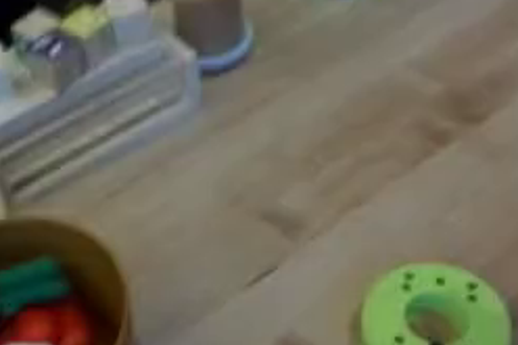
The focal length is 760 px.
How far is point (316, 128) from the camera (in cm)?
60.3
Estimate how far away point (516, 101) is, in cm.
60.3
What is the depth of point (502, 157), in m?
0.57
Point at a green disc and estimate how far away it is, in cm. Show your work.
Pixel: (433, 310)
Edges: (362, 330), (510, 330)
Size in pixels = 510 - 362 = 148 px
Actual size: about 8.7 cm
Depth = focal length * actual size / size in pixels = 760 * 8.7 / 148 = 44.7 cm
